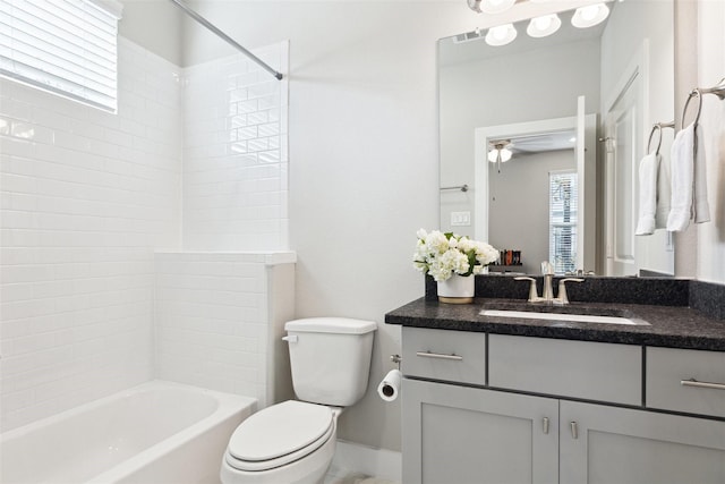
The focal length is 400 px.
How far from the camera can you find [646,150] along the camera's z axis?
158cm

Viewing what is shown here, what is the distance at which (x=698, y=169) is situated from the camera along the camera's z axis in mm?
1263

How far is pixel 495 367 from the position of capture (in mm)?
1220

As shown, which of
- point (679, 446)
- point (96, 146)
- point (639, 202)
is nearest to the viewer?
point (679, 446)

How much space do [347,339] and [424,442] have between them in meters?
0.69

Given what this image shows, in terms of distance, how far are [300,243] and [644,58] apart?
1749mm

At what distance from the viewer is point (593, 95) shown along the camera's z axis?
167 cm

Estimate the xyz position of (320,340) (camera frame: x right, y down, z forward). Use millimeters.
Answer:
(-207, 481, 1965)

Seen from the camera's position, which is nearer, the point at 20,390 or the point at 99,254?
the point at 20,390

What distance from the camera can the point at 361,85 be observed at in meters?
2.09

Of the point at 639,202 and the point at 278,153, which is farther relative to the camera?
the point at 278,153

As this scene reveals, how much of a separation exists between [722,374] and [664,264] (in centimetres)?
68

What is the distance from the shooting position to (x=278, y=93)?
2.30 metres

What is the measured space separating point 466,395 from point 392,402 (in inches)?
34.0

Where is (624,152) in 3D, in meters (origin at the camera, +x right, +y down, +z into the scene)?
(1.07, -0.36, 1.64)

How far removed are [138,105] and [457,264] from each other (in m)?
2.00

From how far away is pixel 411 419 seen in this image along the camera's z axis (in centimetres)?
133

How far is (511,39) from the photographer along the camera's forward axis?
1.79 m

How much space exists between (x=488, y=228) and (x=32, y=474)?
2192 mm

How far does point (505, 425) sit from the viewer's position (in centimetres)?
121

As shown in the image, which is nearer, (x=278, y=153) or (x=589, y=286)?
(x=589, y=286)

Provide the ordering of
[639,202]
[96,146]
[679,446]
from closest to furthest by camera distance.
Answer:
[679,446], [639,202], [96,146]

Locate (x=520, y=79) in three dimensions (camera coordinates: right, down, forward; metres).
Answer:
(0.70, -0.72, 1.78)
